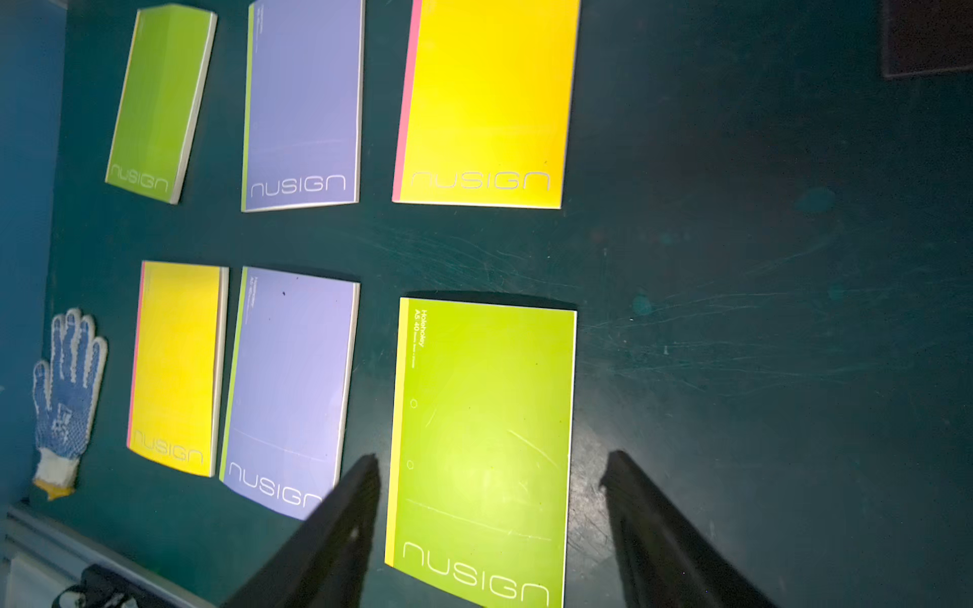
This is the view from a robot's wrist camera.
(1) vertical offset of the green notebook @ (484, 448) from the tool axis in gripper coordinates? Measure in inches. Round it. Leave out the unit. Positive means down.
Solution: 5
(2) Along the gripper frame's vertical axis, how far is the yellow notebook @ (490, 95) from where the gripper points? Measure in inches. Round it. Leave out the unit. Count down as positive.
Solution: -4
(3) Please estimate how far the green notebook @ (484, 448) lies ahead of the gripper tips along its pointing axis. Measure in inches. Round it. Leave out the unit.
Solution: 5
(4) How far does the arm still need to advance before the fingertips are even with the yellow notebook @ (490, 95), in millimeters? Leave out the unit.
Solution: 255
